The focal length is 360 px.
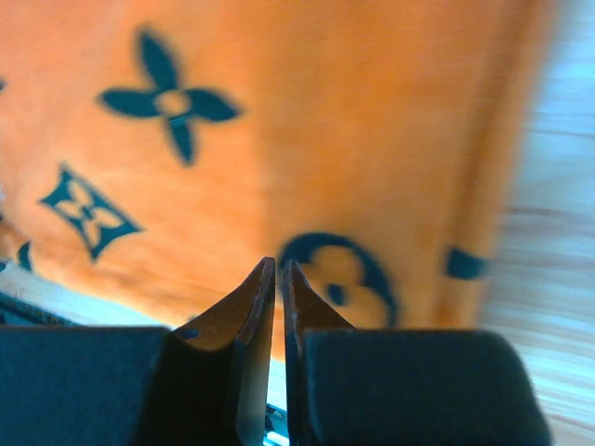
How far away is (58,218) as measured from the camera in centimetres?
20.8

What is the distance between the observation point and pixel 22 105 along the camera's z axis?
181 millimetres

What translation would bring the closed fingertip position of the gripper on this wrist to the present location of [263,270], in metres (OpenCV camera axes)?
(-0.005, -0.002, -0.021)

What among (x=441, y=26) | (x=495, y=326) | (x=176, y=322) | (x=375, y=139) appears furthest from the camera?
(x=176, y=322)

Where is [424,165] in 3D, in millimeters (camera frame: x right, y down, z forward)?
(43, -18, 121)

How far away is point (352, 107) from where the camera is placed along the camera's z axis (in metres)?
0.121

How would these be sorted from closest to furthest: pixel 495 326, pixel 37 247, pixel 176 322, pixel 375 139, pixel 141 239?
pixel 375 139, pixel 495 326, pixel 141 239, pixel 176 322, pixel 37 247

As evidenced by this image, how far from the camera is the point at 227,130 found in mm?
141

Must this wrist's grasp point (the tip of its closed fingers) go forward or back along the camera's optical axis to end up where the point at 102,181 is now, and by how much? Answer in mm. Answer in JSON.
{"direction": "forward", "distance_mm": 27}

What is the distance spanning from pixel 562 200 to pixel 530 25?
5.4 centimetres

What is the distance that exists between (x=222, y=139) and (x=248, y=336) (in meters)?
0.089

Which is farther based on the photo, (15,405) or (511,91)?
(511,91)

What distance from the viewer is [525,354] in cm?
14.4

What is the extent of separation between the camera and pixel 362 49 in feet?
0.366

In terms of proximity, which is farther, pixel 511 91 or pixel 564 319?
pixel 564 319

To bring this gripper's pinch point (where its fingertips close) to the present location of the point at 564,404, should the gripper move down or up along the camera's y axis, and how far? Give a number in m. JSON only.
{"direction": "down", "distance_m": 0.056}

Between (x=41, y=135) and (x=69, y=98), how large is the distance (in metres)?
0.035

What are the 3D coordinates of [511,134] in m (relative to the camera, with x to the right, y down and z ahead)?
(0.067, -0.027, 0.110)

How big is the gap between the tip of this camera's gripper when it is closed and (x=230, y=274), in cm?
3.3

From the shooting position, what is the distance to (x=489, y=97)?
107 millimetres

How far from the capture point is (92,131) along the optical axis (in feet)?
0.543

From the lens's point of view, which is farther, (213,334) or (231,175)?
(231,175)

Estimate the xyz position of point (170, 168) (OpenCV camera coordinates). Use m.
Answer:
(-0.054, -0.023, 0.157)

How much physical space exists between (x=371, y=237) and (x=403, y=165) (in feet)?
0.100

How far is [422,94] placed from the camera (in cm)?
11.2

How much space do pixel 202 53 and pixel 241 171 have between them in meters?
0.045

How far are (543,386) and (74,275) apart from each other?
9.97 inches
